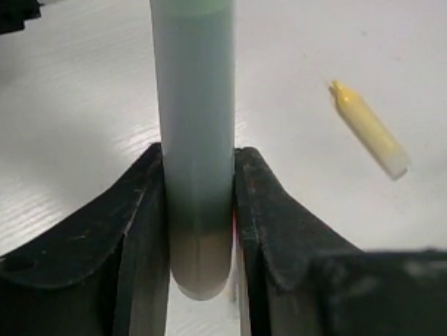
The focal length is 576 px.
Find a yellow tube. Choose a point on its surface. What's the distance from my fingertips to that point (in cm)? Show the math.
Where the fingertips would meet: at (204, 156), depth ≈ 14.9 cm
Yellow tube: at (370, 131), depth ≈ 52.0 cm
Forward = object depth - fingertip depth = 52.0 - 14.9 = 37.1 cm
Right of the fingertips ≈ 13.5 cm
Down from the fingertips ≈ 1.8 cm
Distance = √(forward² + right² + down²) = √(37.1² + 13.5² + 1.8²) = 39.5 cm
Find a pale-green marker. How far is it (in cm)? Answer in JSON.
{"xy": [193, 27], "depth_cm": 9.5}
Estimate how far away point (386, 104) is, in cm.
55.5
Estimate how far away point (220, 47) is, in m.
0.10
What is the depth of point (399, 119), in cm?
54.9
